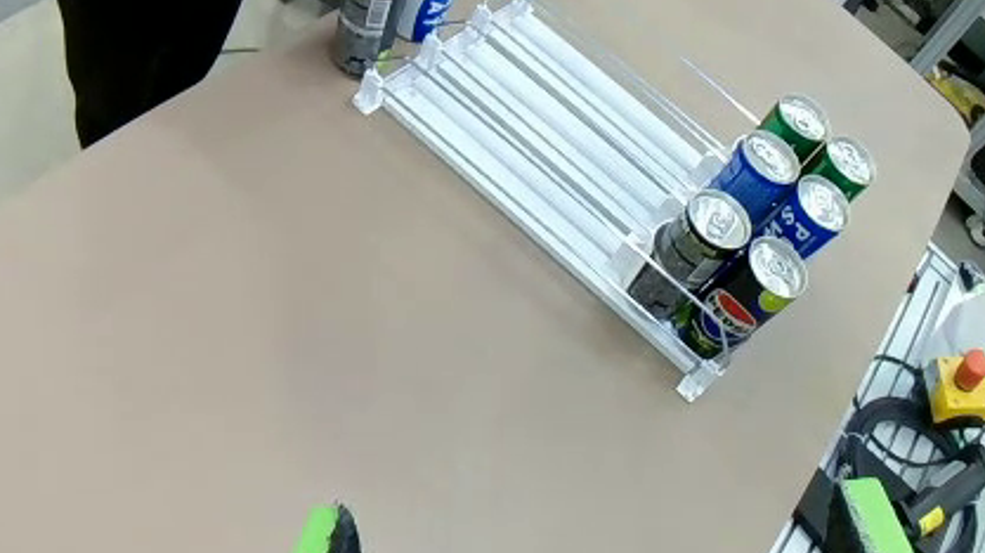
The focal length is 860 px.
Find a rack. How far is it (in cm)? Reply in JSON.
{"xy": [525, 98], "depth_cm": 77.6}
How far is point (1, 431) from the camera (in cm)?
47.6
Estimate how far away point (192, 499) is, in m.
0.503
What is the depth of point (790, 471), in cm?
67.4
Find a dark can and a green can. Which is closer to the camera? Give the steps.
Dark can: pixel (705, 237), depth ≈ 60.0 cm
Green can: pixel (794, 119), depth ≈ 68.4 cm
Compare the depths: 60.0 < 68.4
Closer to the camera: dark can
